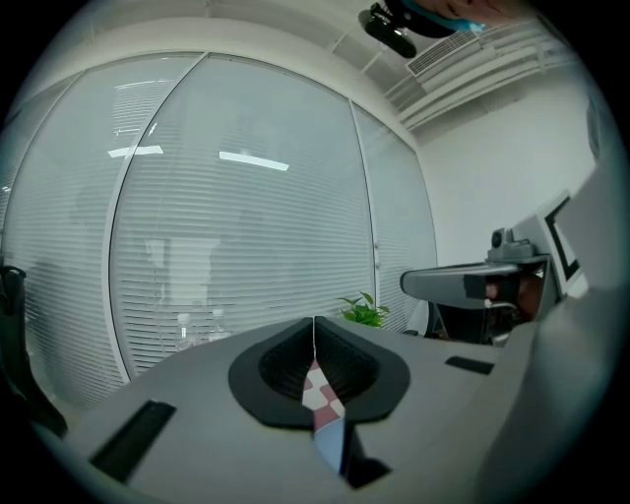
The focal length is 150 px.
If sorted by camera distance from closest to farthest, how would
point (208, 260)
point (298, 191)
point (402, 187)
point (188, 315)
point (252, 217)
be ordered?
point (188, 315) < point (208, 260) < point (252, 217) < point (298, 191) < point (402, 187)

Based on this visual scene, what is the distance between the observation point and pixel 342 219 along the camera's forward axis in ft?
2.180

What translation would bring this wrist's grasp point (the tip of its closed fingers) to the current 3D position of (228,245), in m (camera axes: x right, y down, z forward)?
(-0.276, -0.061, 0.323)

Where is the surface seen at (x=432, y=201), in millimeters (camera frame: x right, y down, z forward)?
(1350, -528, 1370)

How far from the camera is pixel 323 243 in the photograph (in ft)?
1.983

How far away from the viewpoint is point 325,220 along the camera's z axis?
2.032 ft

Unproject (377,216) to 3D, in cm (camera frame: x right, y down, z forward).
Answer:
(36.8, -18.3, 80.0)

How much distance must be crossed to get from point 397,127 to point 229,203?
193.0 centimetres

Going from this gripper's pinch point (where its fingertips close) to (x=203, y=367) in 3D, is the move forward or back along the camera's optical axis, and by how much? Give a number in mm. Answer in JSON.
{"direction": "back", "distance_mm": 65}

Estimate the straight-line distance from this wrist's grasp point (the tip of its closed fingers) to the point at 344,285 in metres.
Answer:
0.554

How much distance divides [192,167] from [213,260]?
12.71 inches

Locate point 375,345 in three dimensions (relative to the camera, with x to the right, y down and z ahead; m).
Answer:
(0.032, 0.051, 0.066)

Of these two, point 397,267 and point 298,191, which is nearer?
point 298,191

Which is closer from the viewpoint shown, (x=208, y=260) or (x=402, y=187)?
(x=208, y=260)

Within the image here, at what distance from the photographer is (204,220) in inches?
15.69

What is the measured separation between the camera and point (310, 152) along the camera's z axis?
61.9 centimetres

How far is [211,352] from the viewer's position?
0.056 metres

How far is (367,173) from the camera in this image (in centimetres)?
80.5

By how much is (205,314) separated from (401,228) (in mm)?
1139

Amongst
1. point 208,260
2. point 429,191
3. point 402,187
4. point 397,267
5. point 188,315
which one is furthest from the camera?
point 429,191

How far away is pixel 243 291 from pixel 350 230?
52.1cm

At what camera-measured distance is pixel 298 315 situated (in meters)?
0.520

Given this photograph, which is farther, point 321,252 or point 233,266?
point 321,252

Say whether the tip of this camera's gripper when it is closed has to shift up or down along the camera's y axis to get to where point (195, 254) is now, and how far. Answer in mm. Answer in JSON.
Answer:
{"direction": "up", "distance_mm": 33}

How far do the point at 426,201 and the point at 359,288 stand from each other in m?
1.340

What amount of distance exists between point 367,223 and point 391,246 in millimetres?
241

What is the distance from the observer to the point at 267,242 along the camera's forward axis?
49.6cm
